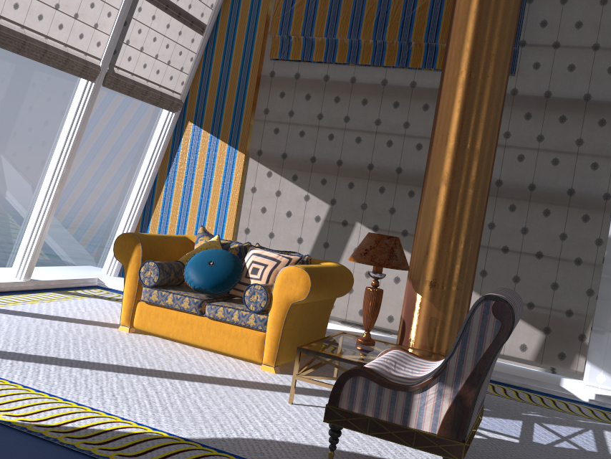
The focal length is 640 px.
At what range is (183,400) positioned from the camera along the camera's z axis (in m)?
3.75

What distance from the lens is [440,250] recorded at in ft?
15.3

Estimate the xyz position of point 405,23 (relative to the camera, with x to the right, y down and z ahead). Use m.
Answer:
(1.03, -2.11, 6.51)

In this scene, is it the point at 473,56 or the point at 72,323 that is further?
the point at 72,323

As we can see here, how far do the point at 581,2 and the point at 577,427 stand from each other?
392cm

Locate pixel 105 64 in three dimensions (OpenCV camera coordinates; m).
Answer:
(-1.96, -1.61, 6.20)

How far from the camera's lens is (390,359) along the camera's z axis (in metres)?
3.40

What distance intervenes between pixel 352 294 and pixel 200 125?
2.69 meters

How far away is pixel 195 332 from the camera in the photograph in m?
5.00

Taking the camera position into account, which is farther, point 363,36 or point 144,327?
point 363,36

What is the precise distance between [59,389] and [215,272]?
5.62ft

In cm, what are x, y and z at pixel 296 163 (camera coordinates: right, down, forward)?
(-10, -74, 706)

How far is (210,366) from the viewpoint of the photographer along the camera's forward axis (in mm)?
4605

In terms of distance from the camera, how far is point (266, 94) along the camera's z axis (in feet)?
23.7

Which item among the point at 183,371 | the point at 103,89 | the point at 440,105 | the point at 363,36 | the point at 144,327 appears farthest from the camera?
the point at 103,89

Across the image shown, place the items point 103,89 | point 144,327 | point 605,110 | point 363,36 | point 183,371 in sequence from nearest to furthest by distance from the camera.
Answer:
1. point 183,371
2. point 144,327
3. point 605,110
4. point 363,36
5. point 103,89

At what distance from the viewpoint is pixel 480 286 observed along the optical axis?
629 cm

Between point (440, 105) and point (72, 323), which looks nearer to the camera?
point (440, 105)

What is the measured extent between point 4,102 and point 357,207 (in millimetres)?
24493

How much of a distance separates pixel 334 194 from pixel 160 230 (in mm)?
2238

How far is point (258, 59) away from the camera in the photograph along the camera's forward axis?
7.24 m

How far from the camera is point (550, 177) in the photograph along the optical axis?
20.0ft

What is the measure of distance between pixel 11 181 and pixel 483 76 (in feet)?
88.4
